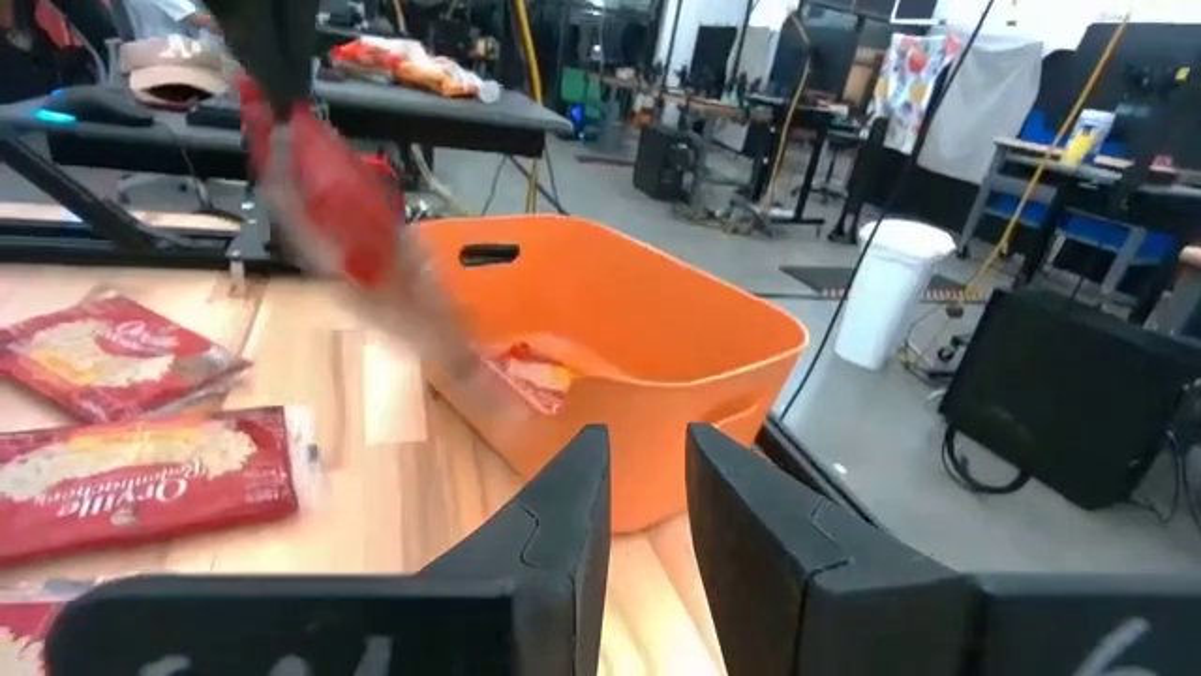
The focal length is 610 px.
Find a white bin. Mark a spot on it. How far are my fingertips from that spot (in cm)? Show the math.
Where the fingertips would meet: at (654, 444), depth ≈ 10.9 cm
White bin: at (911, 243), depth ≈ 245.3 cm
Forward = object depth − fingertip depth = 245.3 − 10.9 = 234.4 cm
Right of the fingertips ≈ 127.2 cm
Down from the fingertips ≈ -41.4 cm
Total distance = √(forward² + right² + down²) = √(234.4² + 127.2² + (-41.4)²) = 269.9 cm
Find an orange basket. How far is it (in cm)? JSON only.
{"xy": [682, 350], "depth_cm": 48.5}
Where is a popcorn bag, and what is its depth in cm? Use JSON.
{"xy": [136, 481], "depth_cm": 33.5}
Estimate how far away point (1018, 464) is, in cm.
204.6
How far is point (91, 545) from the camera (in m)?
0.30
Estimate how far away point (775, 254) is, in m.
3.85
